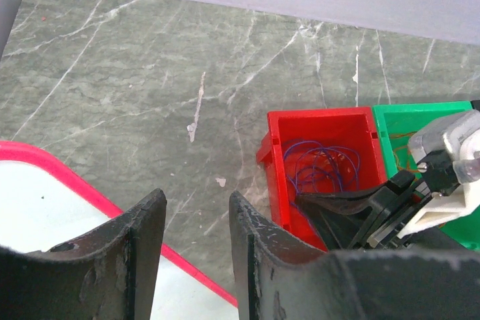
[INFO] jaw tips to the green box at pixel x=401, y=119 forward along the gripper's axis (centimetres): 17.3
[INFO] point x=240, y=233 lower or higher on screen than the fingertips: lower
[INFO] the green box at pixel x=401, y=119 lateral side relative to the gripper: right
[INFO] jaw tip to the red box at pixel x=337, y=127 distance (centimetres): 25.8
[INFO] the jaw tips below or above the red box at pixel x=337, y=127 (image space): below
